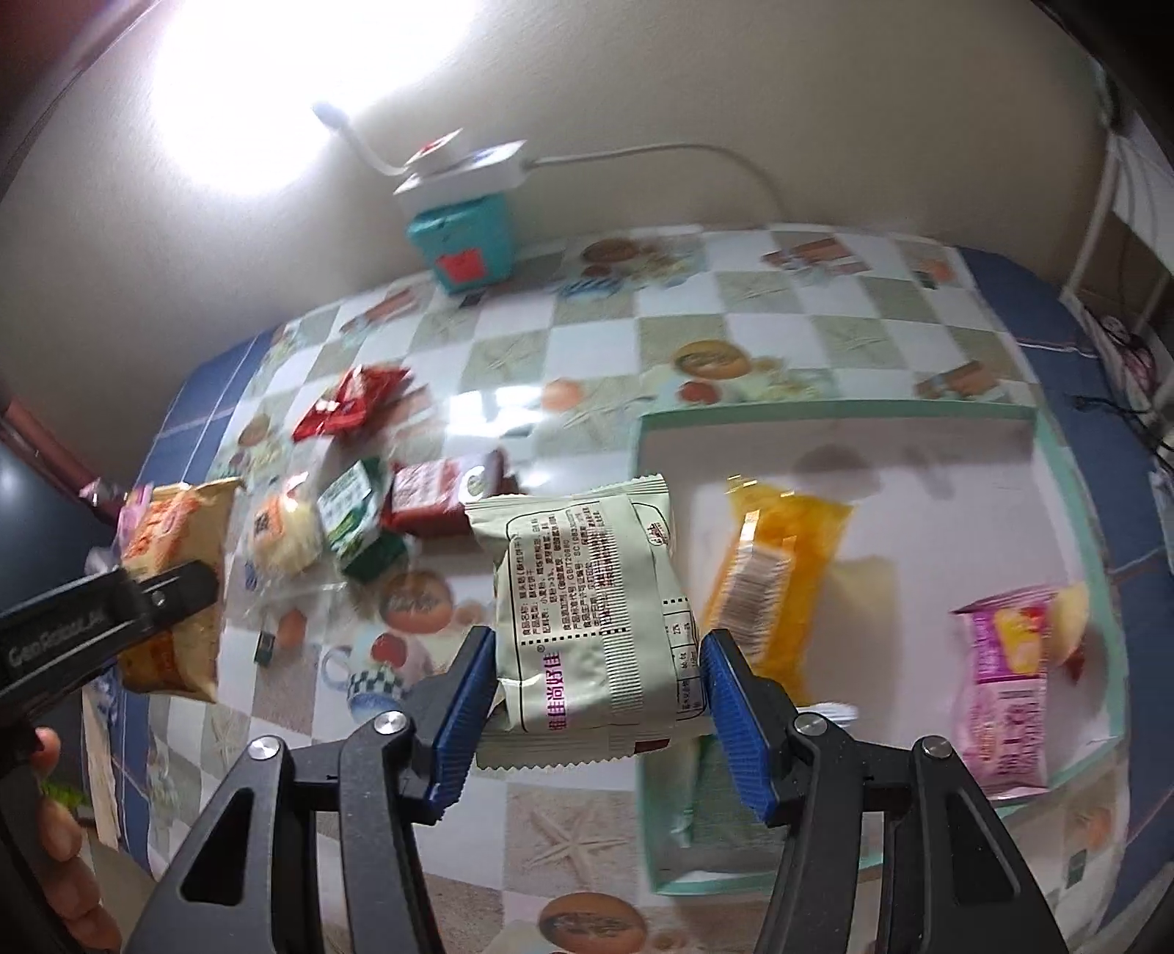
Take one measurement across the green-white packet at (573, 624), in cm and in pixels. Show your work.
Real span ≈ 4.9 cm
Edges: (497, 634), (690, 610)
Span in pixels = √((690 - 497)² + (634 - 610)²) = 194 px
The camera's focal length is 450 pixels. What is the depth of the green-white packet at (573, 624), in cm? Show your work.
Depth = focal length × real span / span in pixels = 450 × 4.9 / 194 = 11.4 cm
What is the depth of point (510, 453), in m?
0.276
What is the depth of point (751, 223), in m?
0.349
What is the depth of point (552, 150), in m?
0.304
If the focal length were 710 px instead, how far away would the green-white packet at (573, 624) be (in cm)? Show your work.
Depth = focal length × real span / span in pixels = 710 × 4.9 / 194 = 17.9 cm
